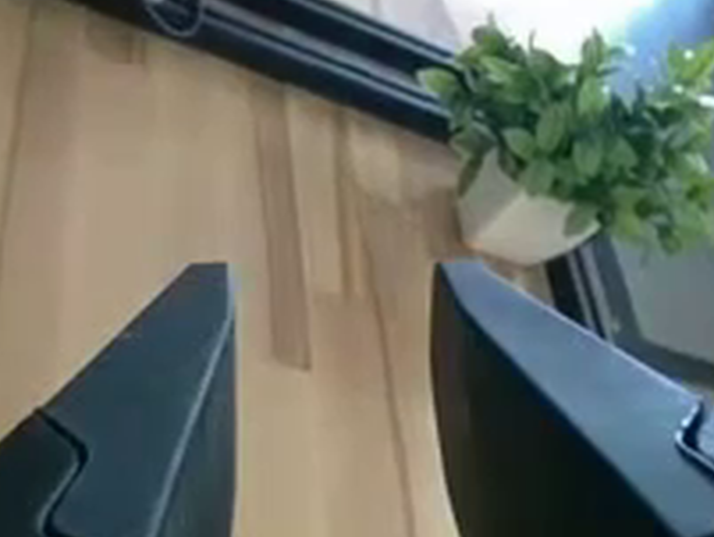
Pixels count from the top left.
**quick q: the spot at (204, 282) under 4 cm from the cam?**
No.

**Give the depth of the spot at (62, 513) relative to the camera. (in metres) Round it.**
Roughly 0.06 m from the viewpoint.

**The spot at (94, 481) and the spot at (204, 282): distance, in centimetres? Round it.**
They're about 4 cm apart.

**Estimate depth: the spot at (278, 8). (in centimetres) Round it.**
The camera is 71 cm from the spot at (278, 8).

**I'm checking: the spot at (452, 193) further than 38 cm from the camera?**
Yes.

